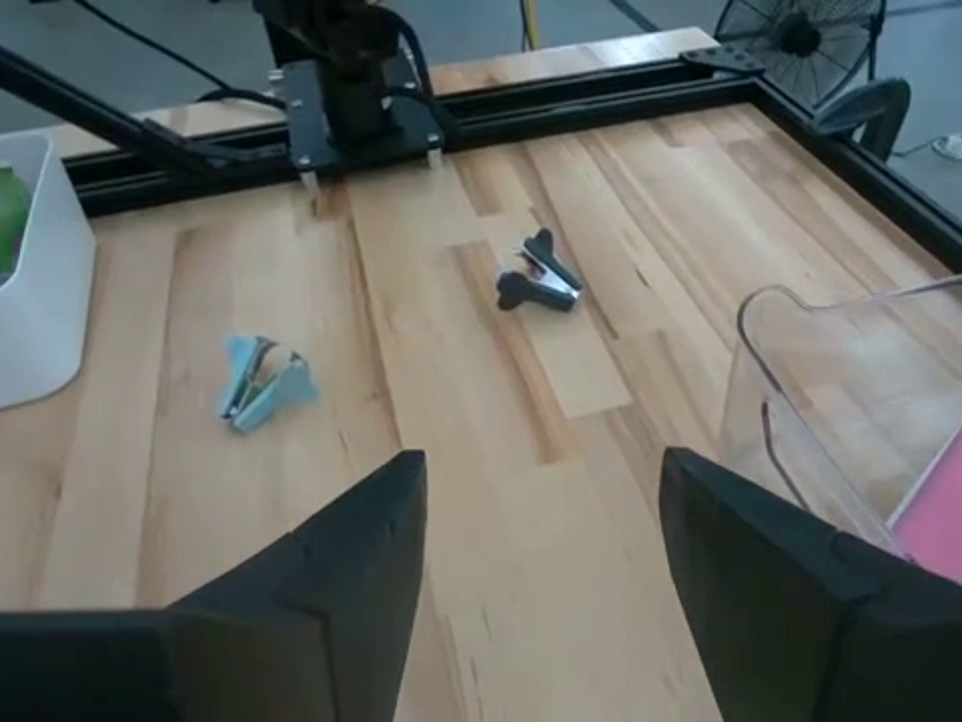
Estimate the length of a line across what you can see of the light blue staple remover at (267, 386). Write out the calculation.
Physical size ≈ 4.8 cm
Endpoints: (231, 382), (317, 393)
Apparent size = sqrt((317 - 231)^2 + (393 - 382)^2) = 87 px
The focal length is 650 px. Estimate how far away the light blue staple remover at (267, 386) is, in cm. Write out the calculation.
Distance from the camera = focal length * physical size / apparent size = 650 * 4.8 / 87 = 35.9 cm
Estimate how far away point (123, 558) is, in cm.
32.1
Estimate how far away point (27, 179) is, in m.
0.467
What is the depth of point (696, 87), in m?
0.611
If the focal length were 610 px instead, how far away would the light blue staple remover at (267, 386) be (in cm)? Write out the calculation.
Distance from the camera = focal length * physical size / apparent size = 610 * 4.8 / 87 = 33.7 cm
